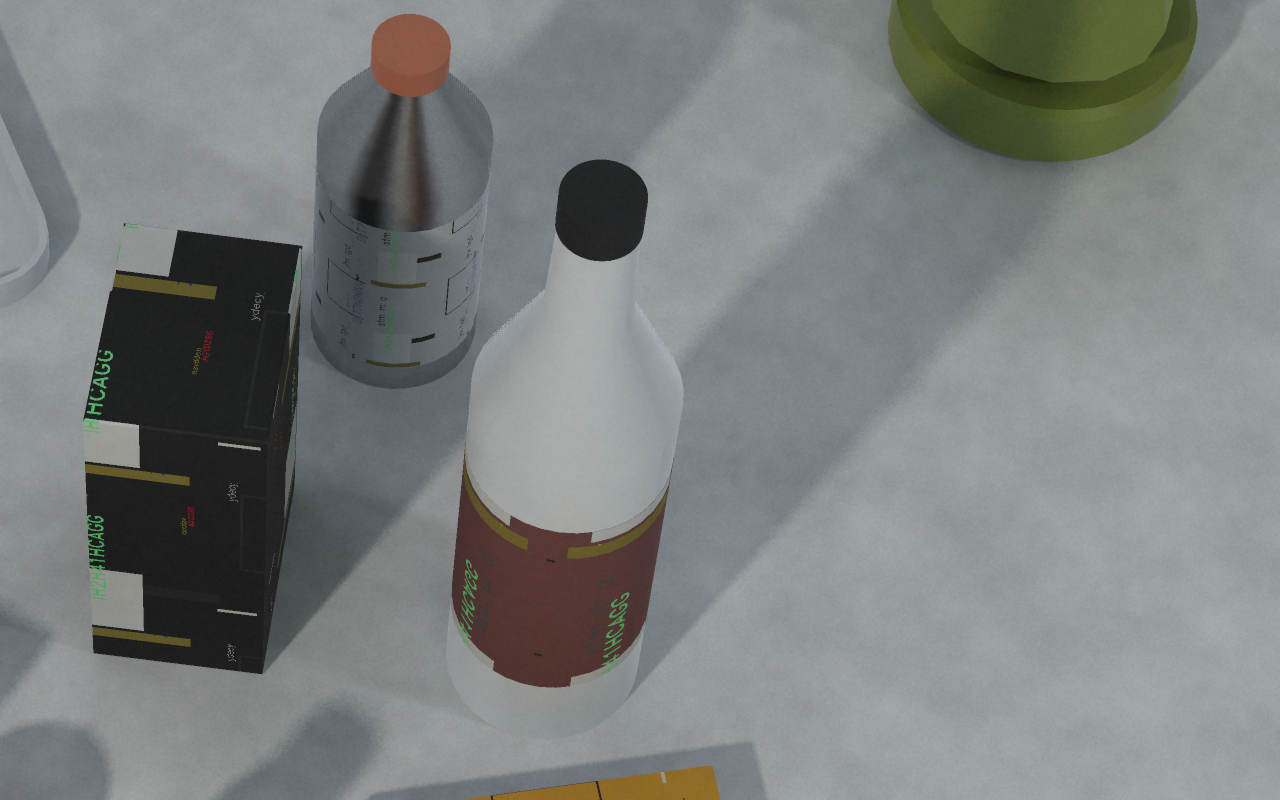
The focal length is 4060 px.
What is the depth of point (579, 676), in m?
1.546
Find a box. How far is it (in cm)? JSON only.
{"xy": [192, 446], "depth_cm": 145.8}
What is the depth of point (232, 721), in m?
1.574
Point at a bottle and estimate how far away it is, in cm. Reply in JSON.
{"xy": [400, 212], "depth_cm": 156.9}
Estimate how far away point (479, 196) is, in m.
1.590
